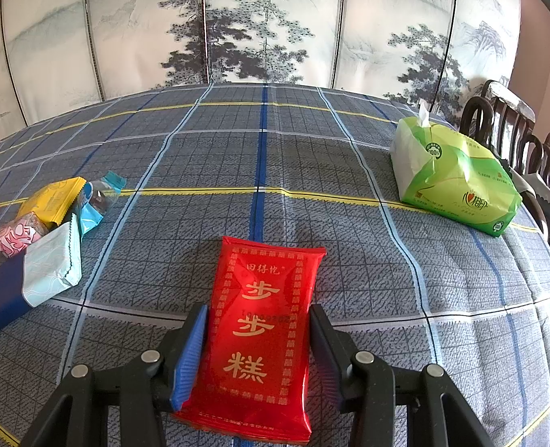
farthest of the red cake packet at (260, 335) and the spot at (321, 106): the spot at (321, 106)
point-to-point distance the table at (341, 173)–the green tissue pack at (450, 178): 10.0 centimetres
the table at (341, 173) camera range: 22.0 centimetres
the green tissue pack at (450, 178) depth: 16.7 centimetres
far object the spot at (439, 126) vs the spot at (416, 68): the spot at (416, 68)
the spot at (251, 135) camera range: 26.0 centimetres
sensor-to-spot at (166, 112) distance: 31.7 centimetres
depth to the spot at (92, 356): 9.2 centimetres
